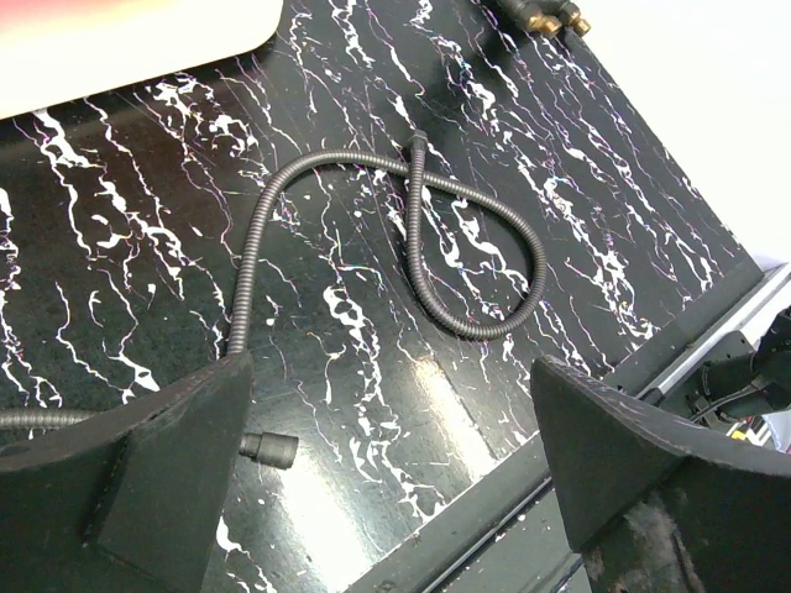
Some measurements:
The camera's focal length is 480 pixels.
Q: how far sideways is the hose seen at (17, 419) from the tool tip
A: It comes to 9.3in to the left.
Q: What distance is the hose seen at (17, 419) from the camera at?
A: Its depth is about 11.7in.
